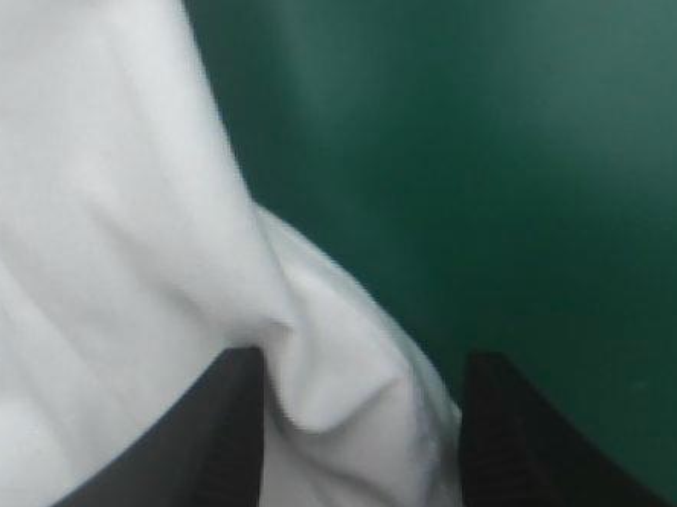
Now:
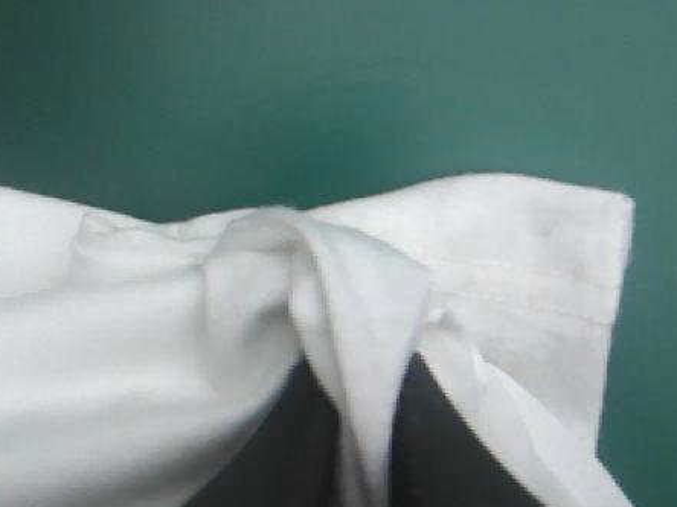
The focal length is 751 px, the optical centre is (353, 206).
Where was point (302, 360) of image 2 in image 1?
moved
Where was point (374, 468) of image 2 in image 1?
moved
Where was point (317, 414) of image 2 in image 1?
on the gripper
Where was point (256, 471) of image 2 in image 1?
on the gripper
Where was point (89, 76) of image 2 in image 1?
out of view
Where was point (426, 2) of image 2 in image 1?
out of view
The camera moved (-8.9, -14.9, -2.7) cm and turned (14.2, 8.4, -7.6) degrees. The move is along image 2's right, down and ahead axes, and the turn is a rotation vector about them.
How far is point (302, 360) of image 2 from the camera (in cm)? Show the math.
Match in image 1: it moved, so can't triangulate
Depth ≈ 11.6 cm
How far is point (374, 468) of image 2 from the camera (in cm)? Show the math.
Match in image 1: it moved, so can't triangulate
Depth ≈ 10.0 cm
